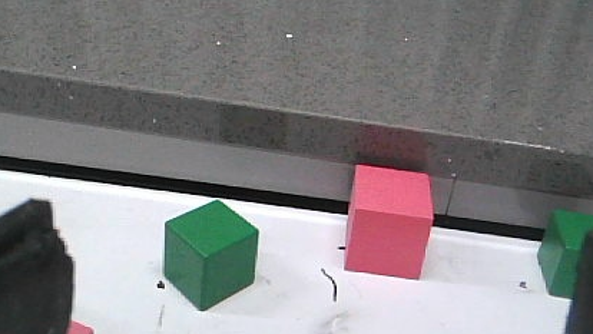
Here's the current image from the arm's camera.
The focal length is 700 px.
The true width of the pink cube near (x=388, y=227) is 62 mm.
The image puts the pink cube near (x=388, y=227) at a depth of 523 mm.
